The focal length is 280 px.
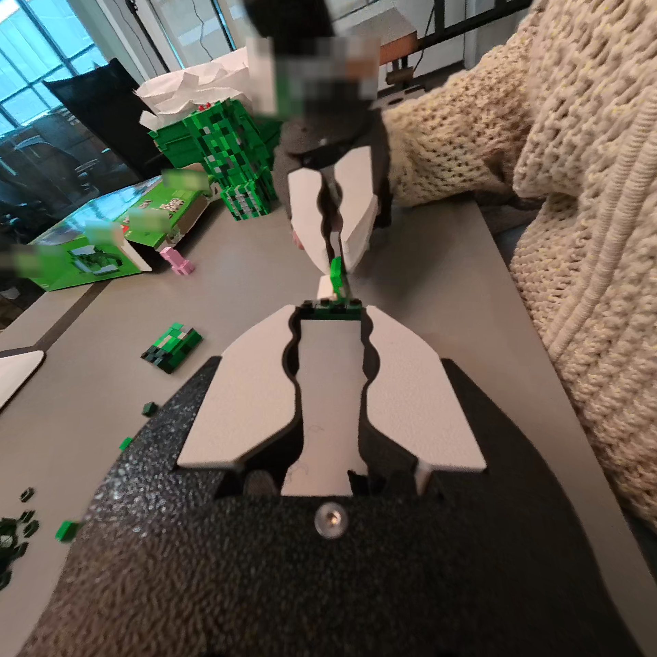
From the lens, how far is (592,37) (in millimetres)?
147

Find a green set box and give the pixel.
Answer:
(106, 242)

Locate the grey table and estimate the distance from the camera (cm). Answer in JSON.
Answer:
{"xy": [419, 284], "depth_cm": 24.3}

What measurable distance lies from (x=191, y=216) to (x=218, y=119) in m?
0.162

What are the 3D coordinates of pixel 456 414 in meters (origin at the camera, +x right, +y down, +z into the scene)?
(0.035, 0.023, 0.074)

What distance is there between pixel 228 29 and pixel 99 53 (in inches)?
63.28

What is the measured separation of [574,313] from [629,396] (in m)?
0.046

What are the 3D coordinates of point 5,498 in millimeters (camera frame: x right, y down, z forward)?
(-272, 143, 233)

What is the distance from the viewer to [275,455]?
2.74 inches

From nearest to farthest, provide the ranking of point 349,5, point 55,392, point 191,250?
point 55,392 < point 191,250 < point 349,5

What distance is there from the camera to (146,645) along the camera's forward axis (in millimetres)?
37

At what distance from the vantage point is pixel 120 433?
0.785ft

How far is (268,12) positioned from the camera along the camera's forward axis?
5.92 inches

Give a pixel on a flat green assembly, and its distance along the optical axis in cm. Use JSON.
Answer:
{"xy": [172, 346], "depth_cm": 26.9}

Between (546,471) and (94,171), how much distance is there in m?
4.035

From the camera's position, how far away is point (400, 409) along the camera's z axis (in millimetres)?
76

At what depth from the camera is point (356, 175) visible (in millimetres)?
193

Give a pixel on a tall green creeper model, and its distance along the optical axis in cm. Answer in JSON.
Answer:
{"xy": [231, 149], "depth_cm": 39.0}

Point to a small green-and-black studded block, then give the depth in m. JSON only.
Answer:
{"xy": [332, 308], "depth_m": 0.140}

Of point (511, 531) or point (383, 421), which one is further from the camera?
point (383, 421)

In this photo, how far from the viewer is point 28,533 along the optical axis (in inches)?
7.88
